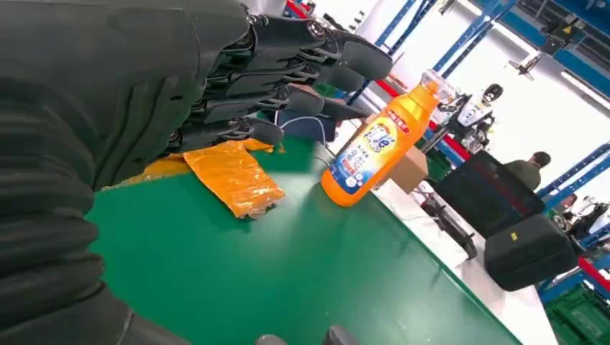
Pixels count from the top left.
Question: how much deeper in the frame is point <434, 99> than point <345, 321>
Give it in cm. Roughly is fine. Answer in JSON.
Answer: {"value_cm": 14}

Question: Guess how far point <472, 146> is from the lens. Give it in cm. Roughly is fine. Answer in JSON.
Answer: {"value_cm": 391}

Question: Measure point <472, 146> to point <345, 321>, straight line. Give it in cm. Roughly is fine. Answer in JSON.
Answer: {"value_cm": 410}

